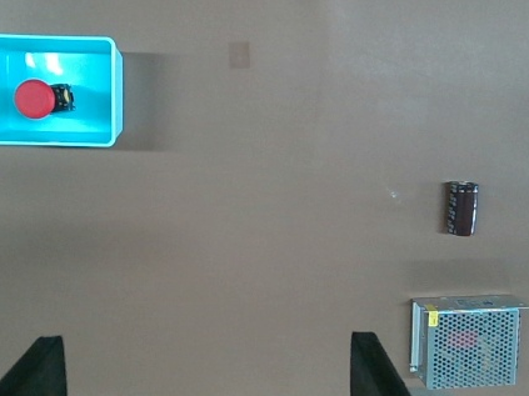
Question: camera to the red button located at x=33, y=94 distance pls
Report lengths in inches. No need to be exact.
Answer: About 18 in from the camera.

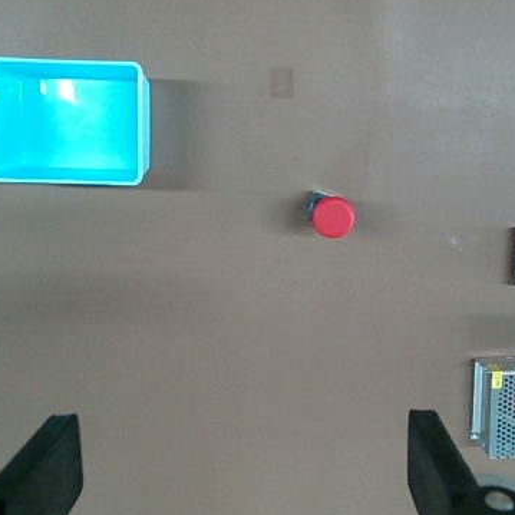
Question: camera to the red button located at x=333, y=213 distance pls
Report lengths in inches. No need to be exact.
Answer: About 20 in from the camera.

